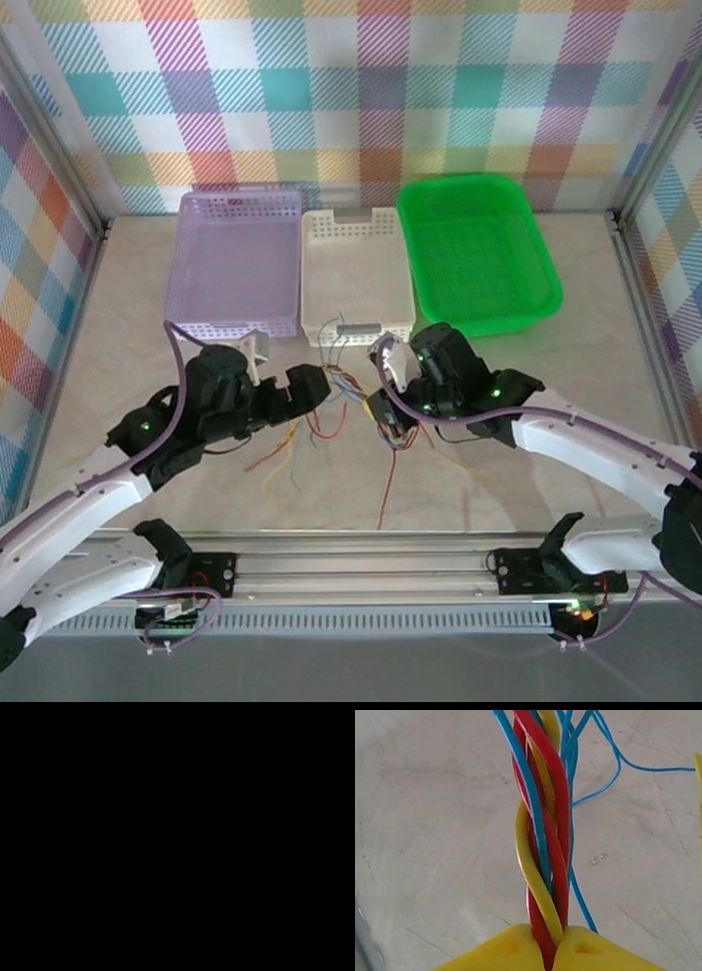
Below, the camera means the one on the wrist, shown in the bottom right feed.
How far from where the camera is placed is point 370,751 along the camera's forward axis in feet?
1.175

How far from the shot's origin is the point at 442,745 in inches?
12.85

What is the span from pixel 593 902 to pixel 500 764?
0.405 feet

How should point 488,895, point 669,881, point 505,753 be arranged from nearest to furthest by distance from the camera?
point 669,881, point 488,895, point 505,753

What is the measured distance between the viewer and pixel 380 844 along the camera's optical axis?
32.7cm

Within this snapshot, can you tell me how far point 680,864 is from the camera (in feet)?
0.768

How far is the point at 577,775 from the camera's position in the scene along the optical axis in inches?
10.73

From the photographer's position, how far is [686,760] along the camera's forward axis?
245mm

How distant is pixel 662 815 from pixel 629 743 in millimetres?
55

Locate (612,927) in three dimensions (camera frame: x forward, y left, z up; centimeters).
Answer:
(24.2, -4.9, -5.0)

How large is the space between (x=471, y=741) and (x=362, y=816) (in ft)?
0.373

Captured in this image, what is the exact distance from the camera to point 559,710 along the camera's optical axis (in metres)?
0.290

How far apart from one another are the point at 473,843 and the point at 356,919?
0.111 metres

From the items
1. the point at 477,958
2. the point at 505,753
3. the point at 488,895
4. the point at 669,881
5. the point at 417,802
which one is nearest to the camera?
the point at 477,958

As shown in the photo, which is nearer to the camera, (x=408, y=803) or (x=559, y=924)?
(x=559, y=924)

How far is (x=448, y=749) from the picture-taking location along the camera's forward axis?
12.72 inches

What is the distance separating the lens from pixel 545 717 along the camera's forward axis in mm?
80

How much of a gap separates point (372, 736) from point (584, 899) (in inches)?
9.64

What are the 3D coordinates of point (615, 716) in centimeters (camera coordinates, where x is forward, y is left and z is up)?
(27.2, -6.0, 8.6)

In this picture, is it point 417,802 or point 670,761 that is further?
point 417,802

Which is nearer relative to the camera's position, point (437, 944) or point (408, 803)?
point (437, 944)

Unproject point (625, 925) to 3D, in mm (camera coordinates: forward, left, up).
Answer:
(239, -57, -49)

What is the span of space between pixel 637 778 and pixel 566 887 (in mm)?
186
